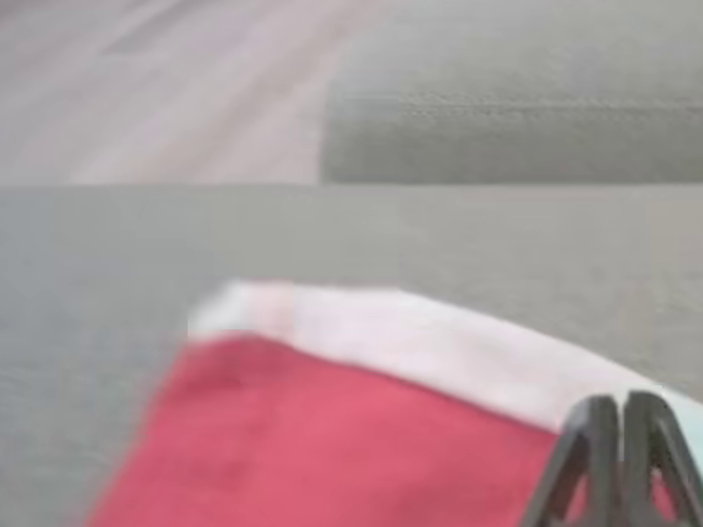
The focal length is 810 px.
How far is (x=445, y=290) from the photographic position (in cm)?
22.8

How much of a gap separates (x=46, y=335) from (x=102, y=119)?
1.31 metres

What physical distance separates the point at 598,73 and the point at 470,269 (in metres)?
0.24

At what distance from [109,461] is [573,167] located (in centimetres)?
29.8

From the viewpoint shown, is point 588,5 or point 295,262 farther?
point 588,5

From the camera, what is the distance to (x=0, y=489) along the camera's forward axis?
206 mm

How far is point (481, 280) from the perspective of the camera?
229 mm

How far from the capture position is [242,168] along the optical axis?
4.064 ft

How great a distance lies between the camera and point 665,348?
0.601 ft

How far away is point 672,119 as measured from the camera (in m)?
0.40

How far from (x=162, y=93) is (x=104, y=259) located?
51.73 inches

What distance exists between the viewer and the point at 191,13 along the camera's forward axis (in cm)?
189.3

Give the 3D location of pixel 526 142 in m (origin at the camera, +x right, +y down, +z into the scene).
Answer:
(0.092, -0.066, 0.440)

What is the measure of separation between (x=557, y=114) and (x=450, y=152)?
0.06 meters

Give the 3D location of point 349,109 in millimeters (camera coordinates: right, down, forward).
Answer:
(1, -87, 499)

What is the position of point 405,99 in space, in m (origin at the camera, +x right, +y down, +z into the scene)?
(0.031, -0.091, 0.476)

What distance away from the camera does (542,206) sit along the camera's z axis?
0.26 m

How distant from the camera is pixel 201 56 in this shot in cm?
166.1

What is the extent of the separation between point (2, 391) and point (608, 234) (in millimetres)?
167
